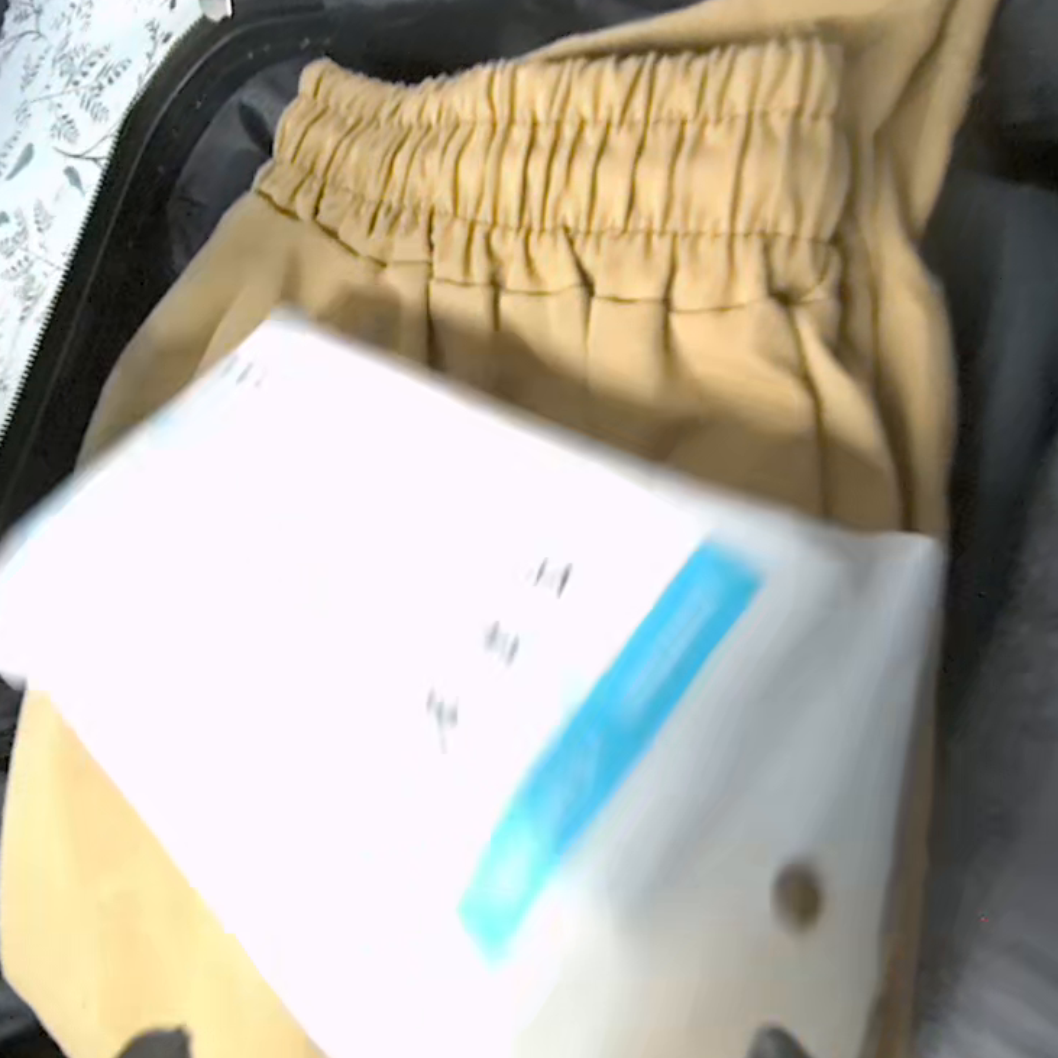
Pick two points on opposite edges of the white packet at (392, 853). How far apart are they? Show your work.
Real size ≈ 14.5 cm
Edges: (84, 745), (865, 1019)
Size in the image = √((865 − 84)² + (1019 − 745)²) = 828 px
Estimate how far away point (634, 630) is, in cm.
13.7
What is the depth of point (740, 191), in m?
0.17
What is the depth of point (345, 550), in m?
0.17
